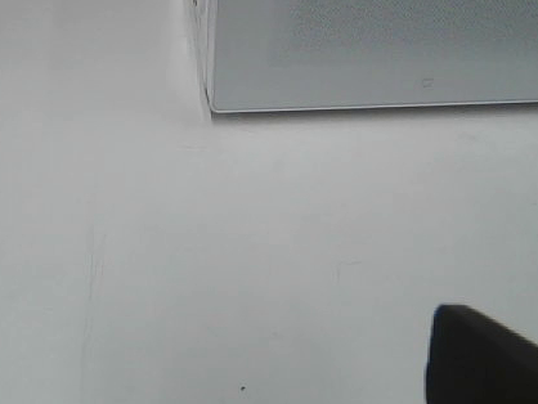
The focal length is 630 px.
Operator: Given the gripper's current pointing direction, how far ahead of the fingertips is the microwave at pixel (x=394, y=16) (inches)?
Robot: ~15.4 in
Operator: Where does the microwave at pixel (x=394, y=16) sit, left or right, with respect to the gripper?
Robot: Right
